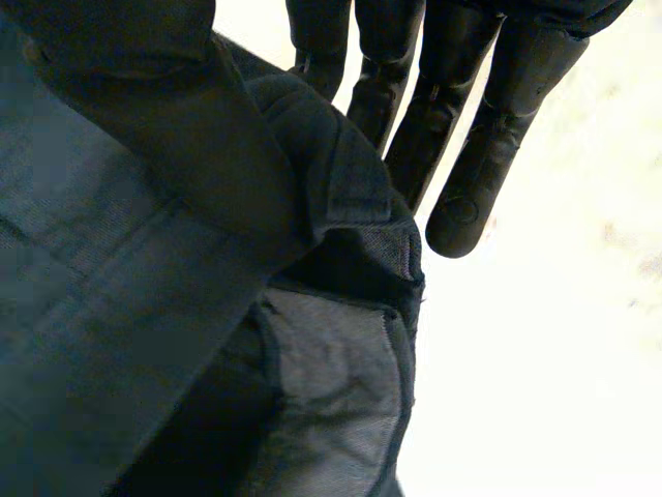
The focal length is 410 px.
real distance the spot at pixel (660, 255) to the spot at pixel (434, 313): 11.3 inches
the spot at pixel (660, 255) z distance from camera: 19.8 inches
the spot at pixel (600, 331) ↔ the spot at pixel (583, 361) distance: 2.0 inches
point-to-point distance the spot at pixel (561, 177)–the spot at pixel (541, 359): 9.7 inches
